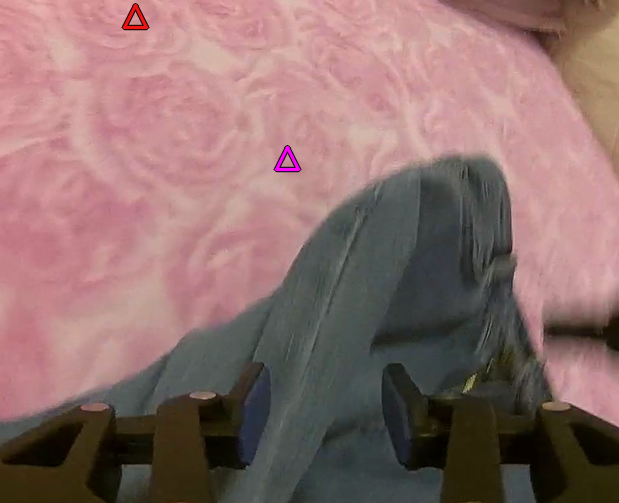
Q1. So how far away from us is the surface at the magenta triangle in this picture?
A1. 35.8 cm

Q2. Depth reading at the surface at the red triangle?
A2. 33.0 cm

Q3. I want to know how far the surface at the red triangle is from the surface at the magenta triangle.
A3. 16.0 cm

